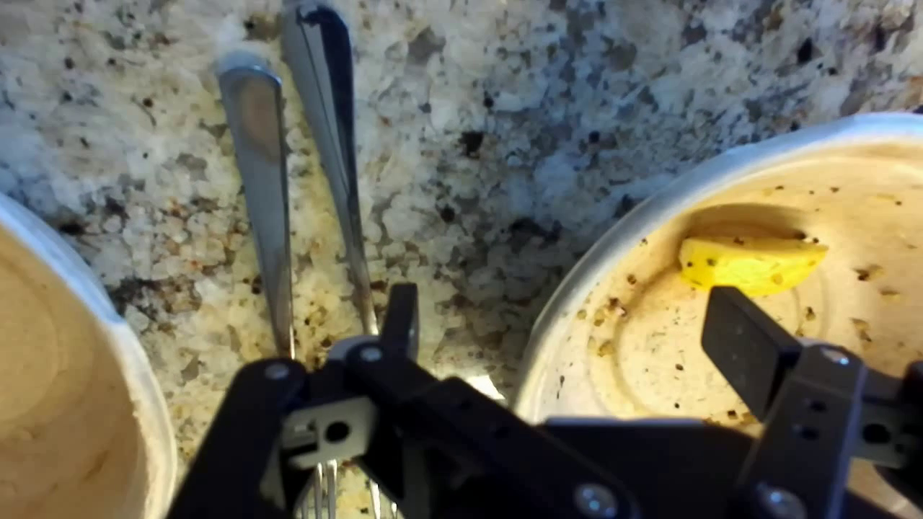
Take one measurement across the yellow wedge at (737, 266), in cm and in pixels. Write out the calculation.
Physical size ≈ 4.9 cm
Edge pixels: (680, 266), (815, 268)
Apparent size = √((815 − 680)² + (268 − 266)²) = 135 px
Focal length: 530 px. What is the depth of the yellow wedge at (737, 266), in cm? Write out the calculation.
Distance = focal length × physical size ÷ apparent size = 530 × 4.9 ÷ 135 = 19.2 cm
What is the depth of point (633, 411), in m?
0.24
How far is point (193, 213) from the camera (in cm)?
19.3
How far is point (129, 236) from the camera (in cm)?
19.3
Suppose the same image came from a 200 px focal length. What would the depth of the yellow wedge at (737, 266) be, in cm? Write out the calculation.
Distance = focal length × physical size ÷ apparent size = 200 × 4.9 ÷ 135 = 7.3 cm
